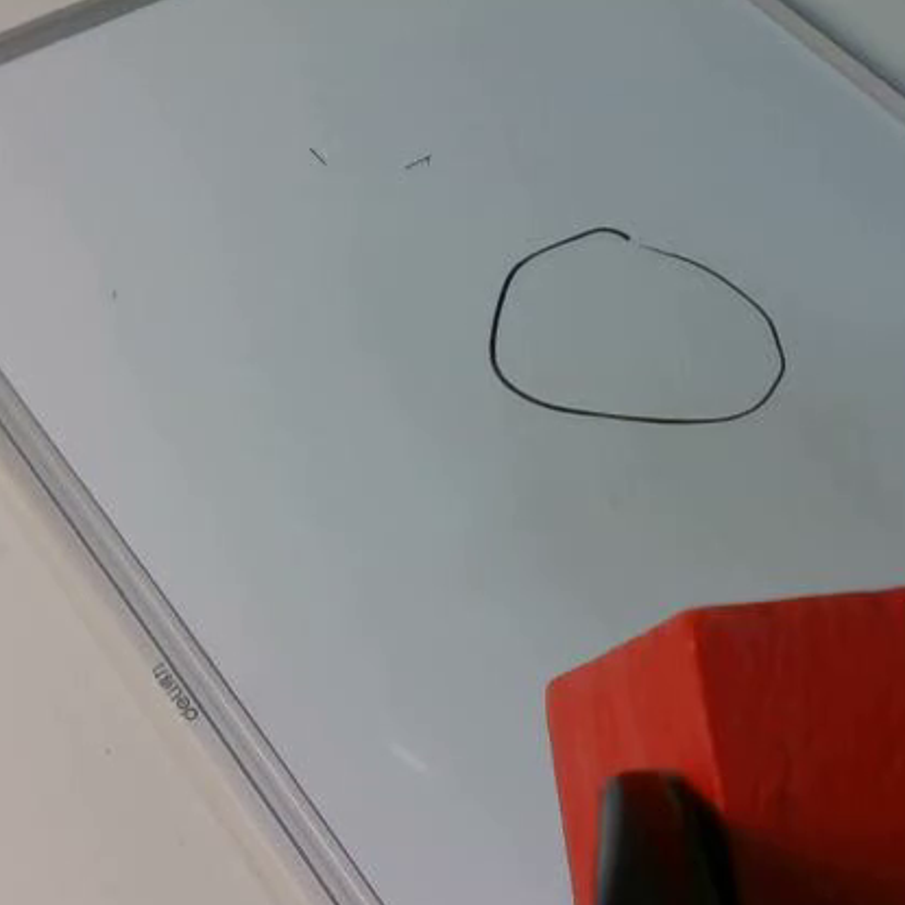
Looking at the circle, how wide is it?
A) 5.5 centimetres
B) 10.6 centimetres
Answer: B
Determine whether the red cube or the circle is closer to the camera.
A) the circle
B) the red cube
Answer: B
